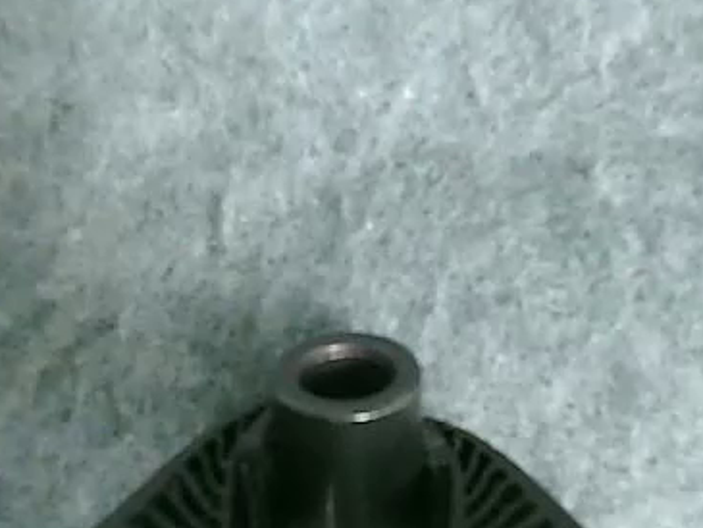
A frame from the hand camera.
How far are point 607,457 and point 101,49 from each other? Use centimetres. Digits only.
10.5
Point 286,343 is less than 7cm from camera, true?
Nope.
Could you work out the distance between point 507,322 and point 509,47? Use centimetres. Digits only.
4.3
Determine whether point 673,257 is located at a distance greater than 20cm from the camera.
Nope.
What's the distance from my viewpoint to point 79,197? Use centimetres. Digits only.
14.8
the depth at point 101,49? Use centimetres. Digits only.
14.8
